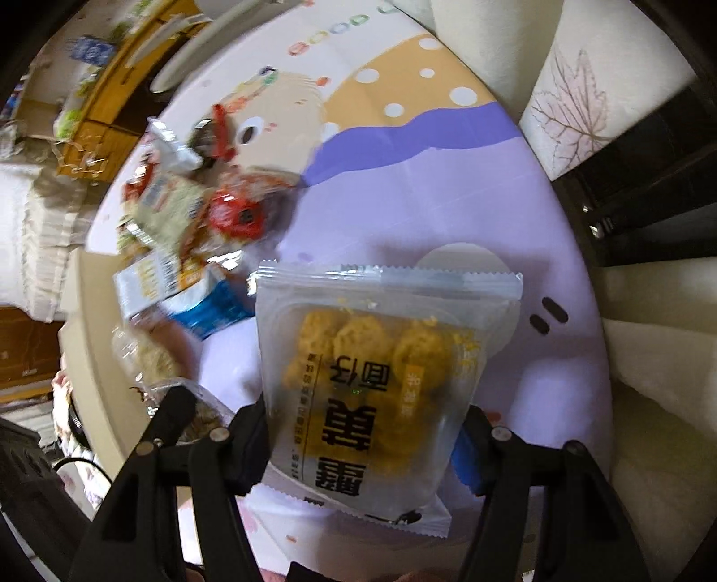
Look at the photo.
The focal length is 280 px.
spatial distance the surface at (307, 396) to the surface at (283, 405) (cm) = 1
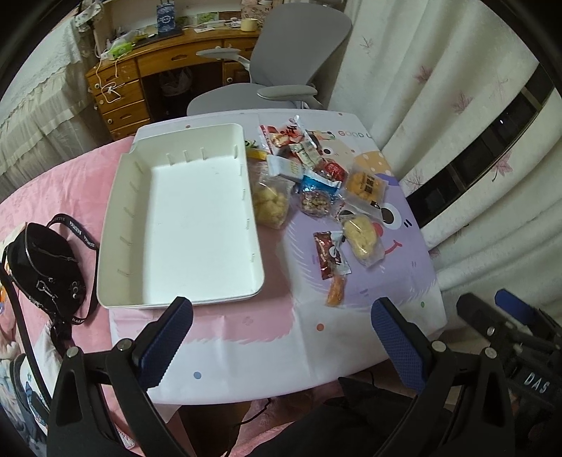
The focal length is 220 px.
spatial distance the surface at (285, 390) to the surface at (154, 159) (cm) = 51
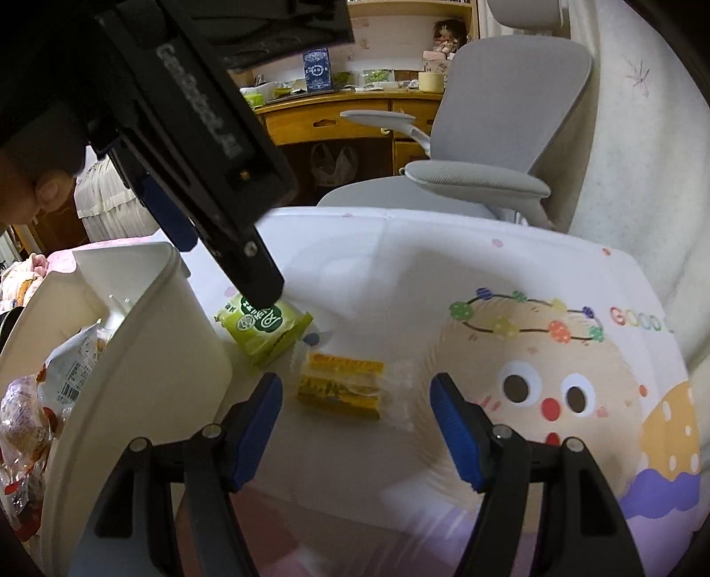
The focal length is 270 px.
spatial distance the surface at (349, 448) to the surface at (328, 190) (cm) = 142
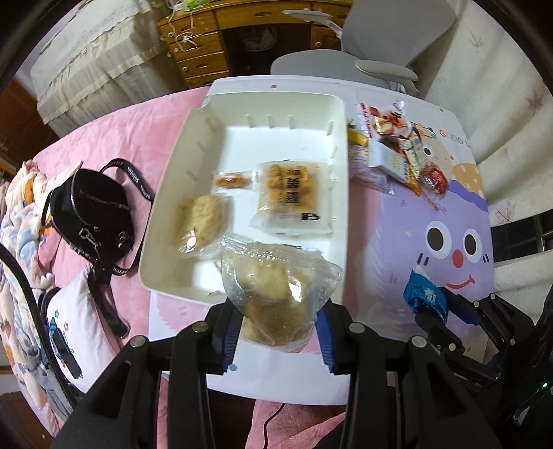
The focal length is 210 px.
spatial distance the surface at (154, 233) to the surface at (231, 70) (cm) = 132
